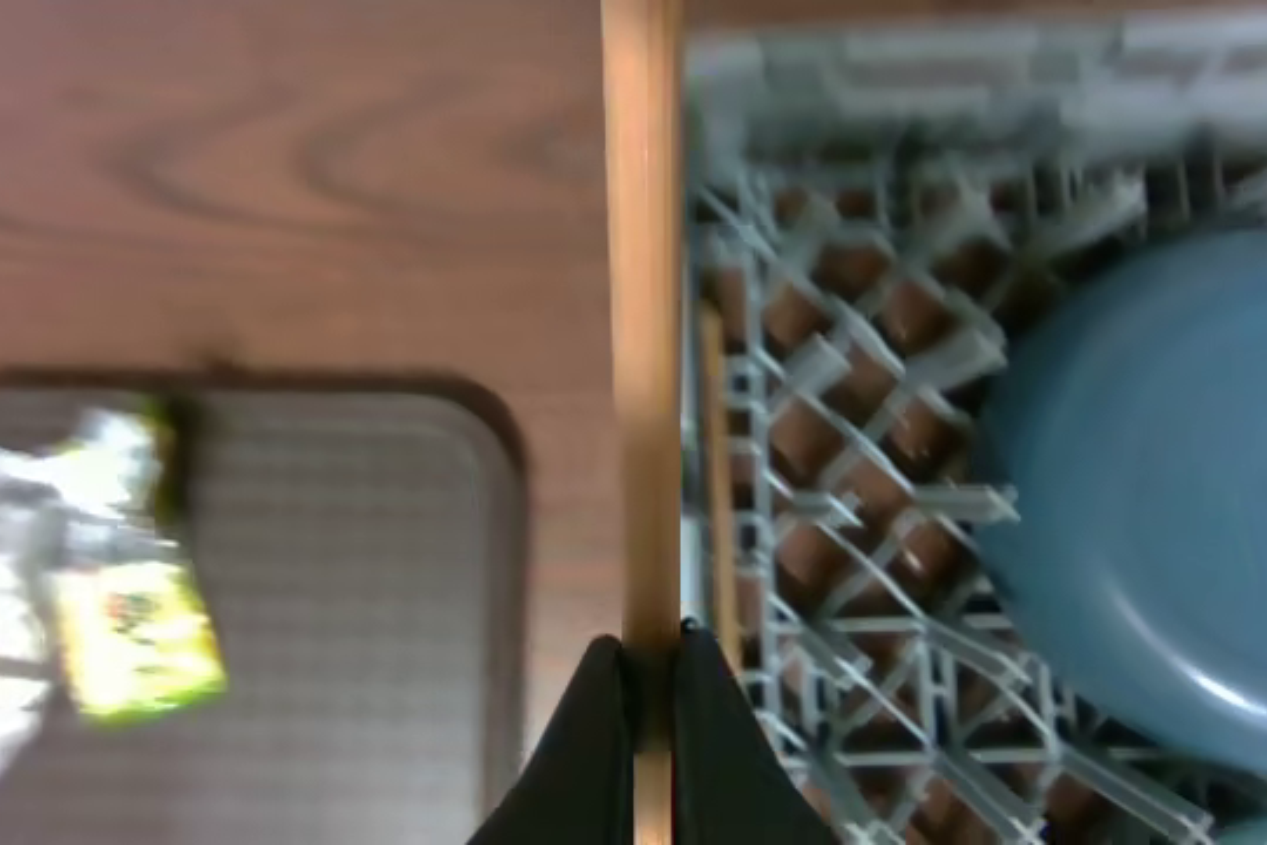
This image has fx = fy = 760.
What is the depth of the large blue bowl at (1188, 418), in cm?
26.1
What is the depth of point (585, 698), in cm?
7.8
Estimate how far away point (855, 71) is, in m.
0.28
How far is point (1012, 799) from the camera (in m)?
0.30
